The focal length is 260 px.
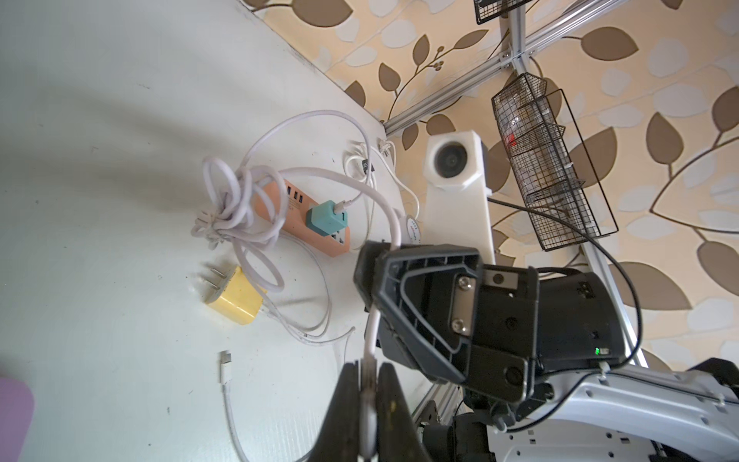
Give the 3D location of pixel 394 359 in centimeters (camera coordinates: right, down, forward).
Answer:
(1.7, 7.9, 16.9)

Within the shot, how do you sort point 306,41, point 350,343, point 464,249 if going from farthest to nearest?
point 306,41 > point 350,343 > point 464,249

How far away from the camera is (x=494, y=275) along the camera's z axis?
0.539 ft

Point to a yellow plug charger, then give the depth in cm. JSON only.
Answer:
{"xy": [236, 295], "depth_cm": 25.1}

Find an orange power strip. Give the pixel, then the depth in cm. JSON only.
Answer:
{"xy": [340, 247], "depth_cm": 41.2}

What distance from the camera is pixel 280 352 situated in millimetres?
303

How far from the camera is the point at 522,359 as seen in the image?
134 millimetres

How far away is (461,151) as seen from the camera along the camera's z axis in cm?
18.4

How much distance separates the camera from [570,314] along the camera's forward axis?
0.196 metres

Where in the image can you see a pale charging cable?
[393,219]

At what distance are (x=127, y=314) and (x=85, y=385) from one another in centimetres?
4.6

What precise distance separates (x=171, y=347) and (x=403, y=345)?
20.8 centimetres

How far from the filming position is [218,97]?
0.333 m

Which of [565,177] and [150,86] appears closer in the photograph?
[150,86]

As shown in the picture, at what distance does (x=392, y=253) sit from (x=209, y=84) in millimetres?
356

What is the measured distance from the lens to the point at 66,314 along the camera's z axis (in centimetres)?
17.6

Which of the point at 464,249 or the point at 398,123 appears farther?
the point at 398,123

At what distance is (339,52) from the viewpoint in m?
0.586

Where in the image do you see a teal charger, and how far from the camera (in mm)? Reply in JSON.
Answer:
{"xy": [325, 218], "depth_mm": 342}

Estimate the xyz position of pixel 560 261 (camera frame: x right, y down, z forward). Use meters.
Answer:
(0.481, 0.072, 0.643)

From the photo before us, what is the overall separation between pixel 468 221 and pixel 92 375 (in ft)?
0.925
